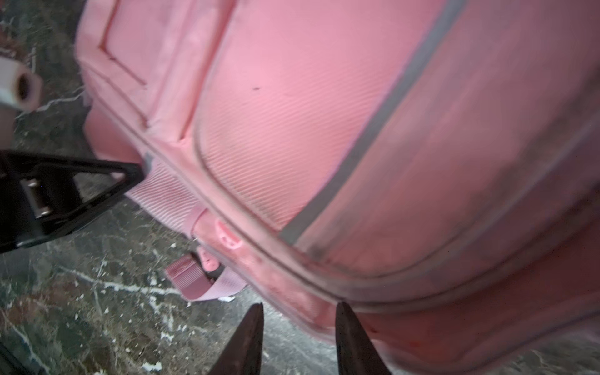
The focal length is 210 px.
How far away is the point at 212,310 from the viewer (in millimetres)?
210

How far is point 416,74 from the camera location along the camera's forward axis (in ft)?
0.29

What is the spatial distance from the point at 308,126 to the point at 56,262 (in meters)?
0.44

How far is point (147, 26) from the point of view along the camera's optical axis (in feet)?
0.49

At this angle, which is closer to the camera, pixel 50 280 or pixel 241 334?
pixel 241 334

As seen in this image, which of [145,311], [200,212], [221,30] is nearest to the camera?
[221,30]

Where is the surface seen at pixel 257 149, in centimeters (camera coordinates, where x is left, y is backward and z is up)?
(2.2, -11.4, 2.2)

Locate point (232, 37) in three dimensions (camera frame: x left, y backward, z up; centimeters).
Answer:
(3.4, -10.9, 7.6)

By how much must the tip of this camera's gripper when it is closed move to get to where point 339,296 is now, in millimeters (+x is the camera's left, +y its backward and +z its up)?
(-24, -23, -3)

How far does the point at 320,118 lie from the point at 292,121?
1.4 centimetres

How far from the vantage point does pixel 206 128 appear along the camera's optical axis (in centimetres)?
12.5

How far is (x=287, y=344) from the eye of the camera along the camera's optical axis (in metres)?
0.18

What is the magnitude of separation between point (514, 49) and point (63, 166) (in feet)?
0.89

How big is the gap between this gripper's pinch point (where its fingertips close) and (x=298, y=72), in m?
0.10

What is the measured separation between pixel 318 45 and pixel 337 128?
1.46 inches

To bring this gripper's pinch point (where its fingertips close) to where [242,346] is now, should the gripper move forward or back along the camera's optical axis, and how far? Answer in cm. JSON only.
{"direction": "back", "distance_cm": 2.7}

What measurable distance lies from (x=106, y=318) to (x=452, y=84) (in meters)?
0.41

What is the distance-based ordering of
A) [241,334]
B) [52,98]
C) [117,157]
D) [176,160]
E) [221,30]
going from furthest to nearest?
[52,98] → [117,157] → [176,160] → [221,30] → [241,334]

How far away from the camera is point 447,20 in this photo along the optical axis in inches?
3.23

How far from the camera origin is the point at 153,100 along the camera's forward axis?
0.15 m

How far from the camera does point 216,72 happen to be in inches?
4.53

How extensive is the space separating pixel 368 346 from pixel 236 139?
105 mm

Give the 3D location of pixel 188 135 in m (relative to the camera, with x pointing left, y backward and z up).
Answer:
(0.071, -0.137, 0.036)

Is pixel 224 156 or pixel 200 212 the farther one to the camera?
pixel 200 212

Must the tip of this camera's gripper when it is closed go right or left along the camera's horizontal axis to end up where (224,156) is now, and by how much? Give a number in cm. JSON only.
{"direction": "left", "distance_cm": 4.2}

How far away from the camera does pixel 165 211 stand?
0.603 ft

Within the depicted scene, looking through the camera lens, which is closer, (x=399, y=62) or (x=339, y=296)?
(x=399, y=62)
